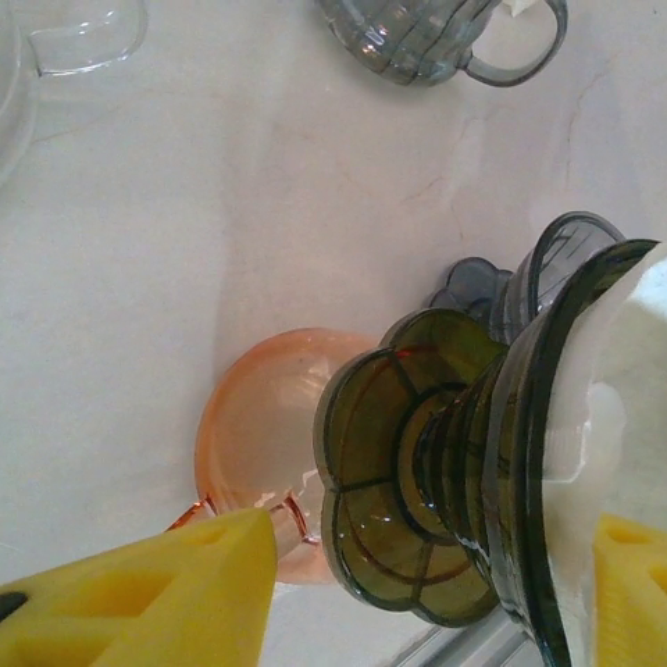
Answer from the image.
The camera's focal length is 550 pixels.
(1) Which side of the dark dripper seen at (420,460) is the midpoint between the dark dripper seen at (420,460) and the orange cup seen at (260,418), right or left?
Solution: left
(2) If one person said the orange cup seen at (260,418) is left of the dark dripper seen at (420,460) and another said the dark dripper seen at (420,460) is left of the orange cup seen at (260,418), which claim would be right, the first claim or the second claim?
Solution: the first claim
